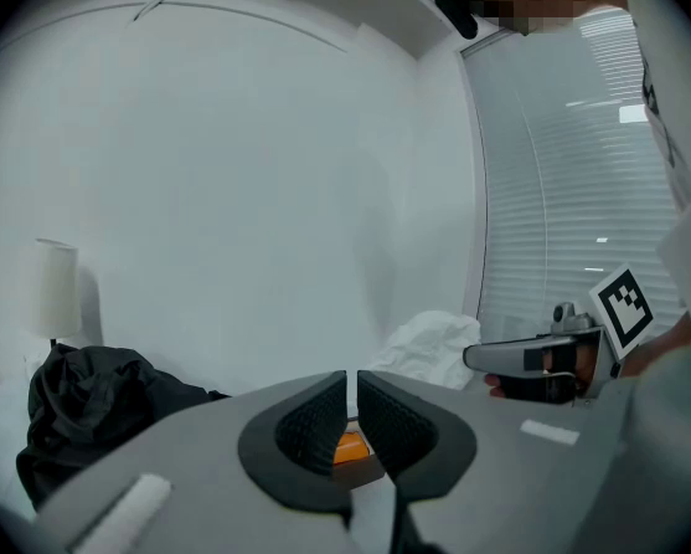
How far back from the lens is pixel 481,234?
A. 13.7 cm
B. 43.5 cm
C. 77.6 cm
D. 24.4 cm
B.
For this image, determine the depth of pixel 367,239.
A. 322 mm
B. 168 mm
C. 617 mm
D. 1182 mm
C.
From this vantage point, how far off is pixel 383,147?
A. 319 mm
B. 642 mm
B.
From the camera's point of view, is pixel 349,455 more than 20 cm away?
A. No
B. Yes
B.
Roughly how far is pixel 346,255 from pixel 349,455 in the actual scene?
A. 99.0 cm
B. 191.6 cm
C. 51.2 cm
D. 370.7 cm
C.
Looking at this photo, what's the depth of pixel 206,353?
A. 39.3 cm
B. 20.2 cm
A.
